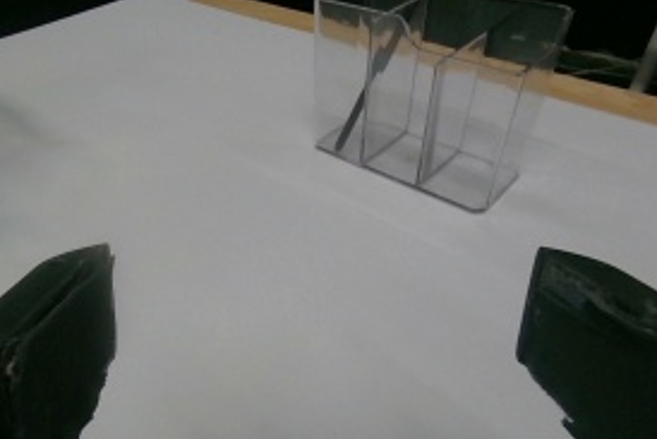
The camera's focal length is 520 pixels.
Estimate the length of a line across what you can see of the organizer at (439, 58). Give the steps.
Physical span ≈ 13.4 cm
Edges: (316, 41), (536, 115)
Apparent span = √((536 − 316)² + (115 − 41)²) = 232 px
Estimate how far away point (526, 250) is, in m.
0.280
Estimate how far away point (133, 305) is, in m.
0.265
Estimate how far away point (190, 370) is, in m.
0.233
